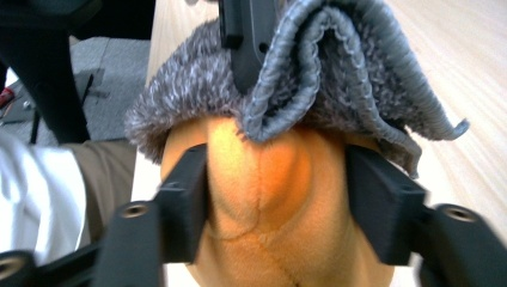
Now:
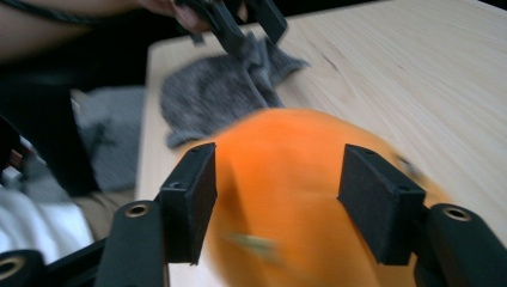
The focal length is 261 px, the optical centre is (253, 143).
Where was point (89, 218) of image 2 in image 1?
[82, 163]
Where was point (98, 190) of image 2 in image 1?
[89, 139]
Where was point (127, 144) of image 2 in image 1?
[117, 97]
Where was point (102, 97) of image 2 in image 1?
[93, 44]
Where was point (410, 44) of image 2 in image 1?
[426, 30]
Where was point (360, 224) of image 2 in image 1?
on the gripper
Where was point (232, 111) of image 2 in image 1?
hidden
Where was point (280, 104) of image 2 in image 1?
hidden
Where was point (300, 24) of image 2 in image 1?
out of view
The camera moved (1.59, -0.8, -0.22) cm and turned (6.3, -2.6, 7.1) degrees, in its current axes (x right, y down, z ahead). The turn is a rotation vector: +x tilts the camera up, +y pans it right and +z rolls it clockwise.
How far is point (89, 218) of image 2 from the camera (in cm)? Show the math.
Match in image 1: (82, 163)
Lens distortion: small
Without the rotation = (82, 163) rotated by (-6.3, 2.6, -7.1) degrees = (101, 211)
Shift in x = 101 − 89 = 12 px
Pixels from centre = 101 − 253 = -152 px
Depth = (focal length × move right − pixels from centre × move ahead) ÷ shift = (261 × 1.59 − (-152) × (-0.22)) ÷ 12 = (414.99 − 33.44) ÷ 12 = 381.55 ÷ 12 = 31.8 cm
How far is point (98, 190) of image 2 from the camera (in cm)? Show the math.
Match in image 1: (89, 139)
Lens distortion: small
Without the rotation = (89, 139) rotated by (-6.3, 2.6, -7.1) degrees = (106, 187)
Shift in x = 106 − 98 = 8 px, too small to triangulate
Depth ≈ 52.0 cm
